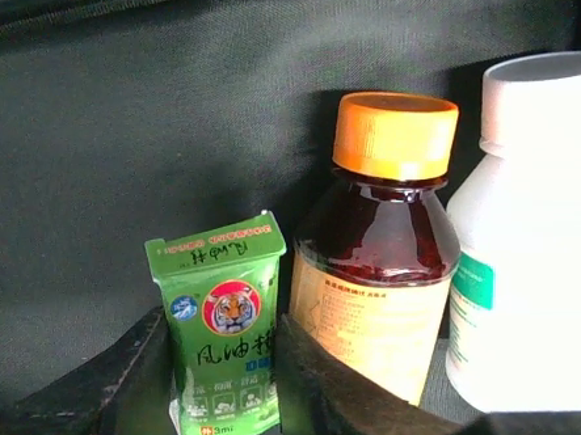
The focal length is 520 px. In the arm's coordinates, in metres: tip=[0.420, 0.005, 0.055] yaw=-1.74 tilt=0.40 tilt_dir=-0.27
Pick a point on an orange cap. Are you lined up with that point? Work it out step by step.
Orange cap: pixel (391, 135)
Going straight down, the gripper lands at: (222, 321)
Error right in the picture ≈ 0.039 m
Error up in the picture ≈ 0.055 m
Picture right, in the arm's axes = (cos(yaw), sin(yaw)) = (cos(-1.74), sin(-1.74)) = (-0.168, -0.986)
Picture up, in the arm's axes = (-sin(yaw), cos(yaw)) = (0.986, -0.168)
Move = error right × picture right + error up × picture up = 0.039 × (-0.168, -0.986) + 0.055 × (0.986, -0.168) = (0.048, -0.048) m
Goal = tip + move = (0.420, 0.005) + (0.048, -0.048) = (0.468, -0.043) m
Length of the move = √(0.048² + (-0.048)²) = 0.068 m
Lined up (within 0.02 m)? 0.068 ≥ 0.02, so no
